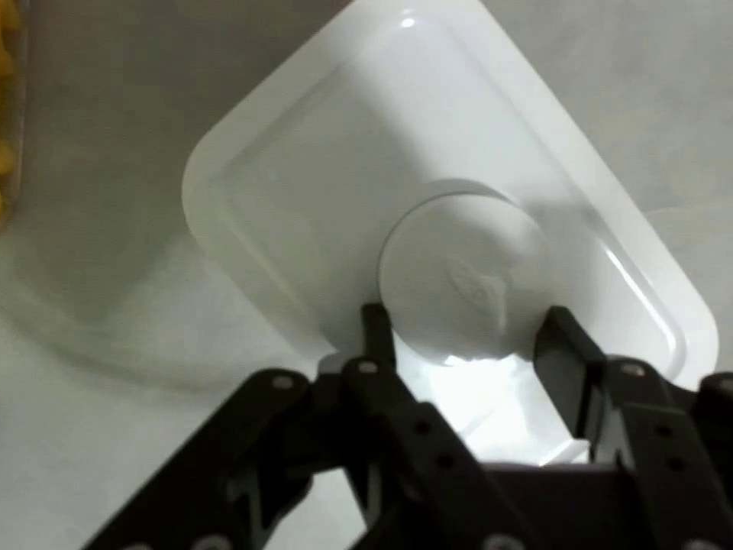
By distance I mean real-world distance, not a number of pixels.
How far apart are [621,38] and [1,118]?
0.267 m

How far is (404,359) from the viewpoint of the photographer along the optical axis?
17.3 centimetres

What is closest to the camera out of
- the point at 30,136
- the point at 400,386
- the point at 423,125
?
the point at 400,386

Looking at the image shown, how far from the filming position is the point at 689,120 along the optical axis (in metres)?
0.265

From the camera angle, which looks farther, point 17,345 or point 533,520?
point 17,345

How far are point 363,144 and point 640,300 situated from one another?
3.94 inches

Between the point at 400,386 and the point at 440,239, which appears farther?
the point at 440,239

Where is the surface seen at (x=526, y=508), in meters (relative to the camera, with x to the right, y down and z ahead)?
(0.025, 0.036, 0.087)

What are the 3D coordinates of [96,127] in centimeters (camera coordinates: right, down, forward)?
(-11.3, -6.2, 23.5)

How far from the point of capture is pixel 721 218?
0.903 feet

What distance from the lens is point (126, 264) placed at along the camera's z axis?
0.807 ft

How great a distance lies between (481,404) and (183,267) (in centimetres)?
14.3

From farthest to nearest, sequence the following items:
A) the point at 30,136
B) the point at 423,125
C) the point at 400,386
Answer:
1. the point at 30,136
2. the point at 423,125
3. the point at 400,386

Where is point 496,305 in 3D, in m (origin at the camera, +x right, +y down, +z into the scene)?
(0.038, 0.009, 0.163)

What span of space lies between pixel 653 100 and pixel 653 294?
130 millimetres

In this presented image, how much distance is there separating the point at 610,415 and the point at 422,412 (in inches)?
1.54

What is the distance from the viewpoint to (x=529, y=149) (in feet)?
0.535

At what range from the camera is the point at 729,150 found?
0.270 m

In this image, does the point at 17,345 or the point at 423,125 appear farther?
the point at 17,345

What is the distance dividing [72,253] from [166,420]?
3.36 inches

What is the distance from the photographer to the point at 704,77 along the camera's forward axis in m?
0.262

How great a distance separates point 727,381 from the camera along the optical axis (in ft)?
0.388

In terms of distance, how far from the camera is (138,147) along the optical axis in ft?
0.783
